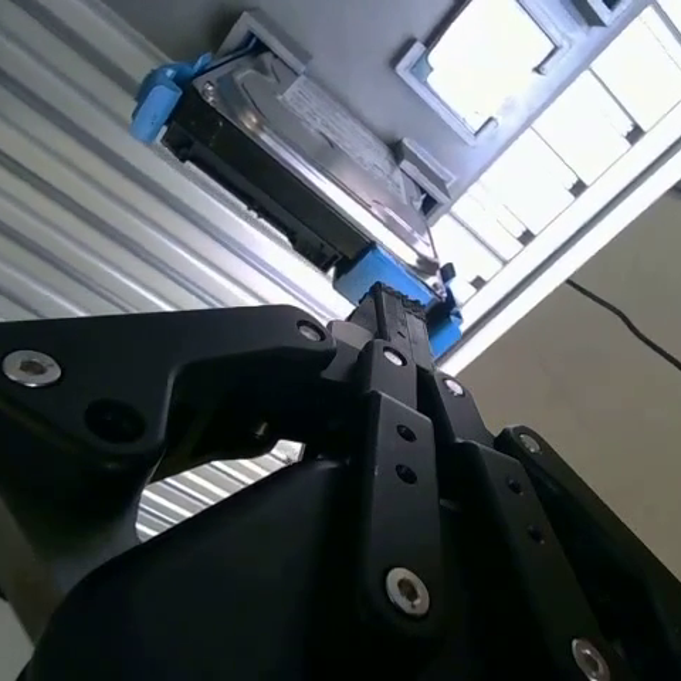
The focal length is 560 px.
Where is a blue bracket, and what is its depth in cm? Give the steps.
Position in the image: (159, 92)
Edges: (147, 77), (178, 99)
Size in the image = √((178 - 147)² + (99 - 77)²) = 38 px
Physical size ≈ 1.0 cm
Distance = focal length × physical size / size in the image = 560 × 1.0 / 38 = 14.7 cm
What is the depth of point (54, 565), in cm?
6.3
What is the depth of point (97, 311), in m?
0.373
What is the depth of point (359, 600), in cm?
6.2
